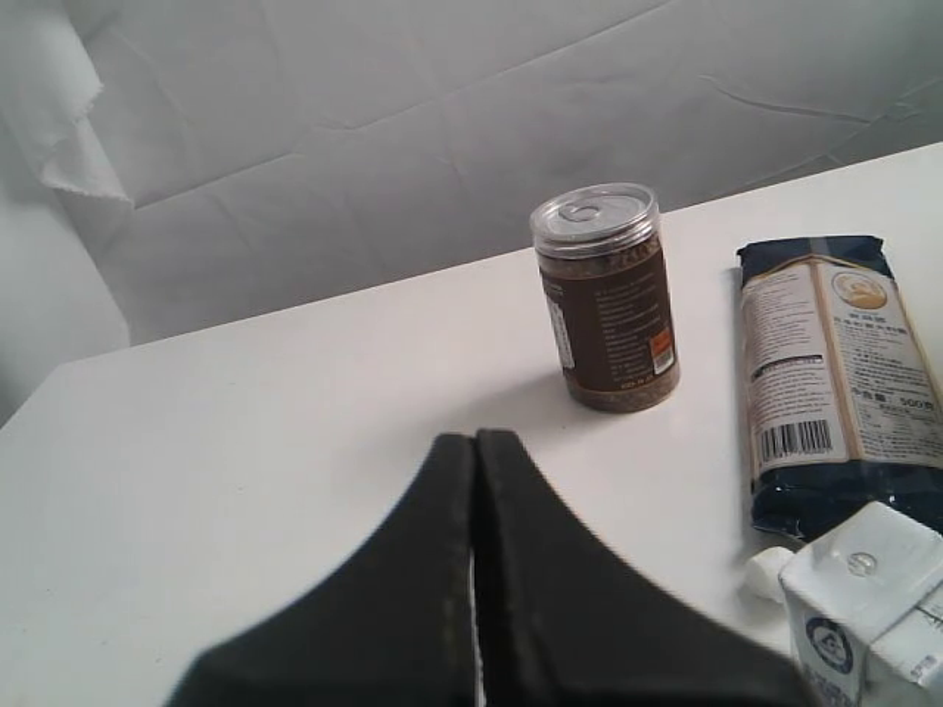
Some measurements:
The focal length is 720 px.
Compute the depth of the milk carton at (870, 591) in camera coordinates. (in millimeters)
approx. 209 mm
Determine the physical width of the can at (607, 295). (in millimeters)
approx. 65 mm
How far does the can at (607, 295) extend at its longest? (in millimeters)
approx. 132 mm
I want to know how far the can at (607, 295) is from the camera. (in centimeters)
approx. 37.9 cm
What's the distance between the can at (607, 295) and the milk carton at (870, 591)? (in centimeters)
approx. 19.7 cm
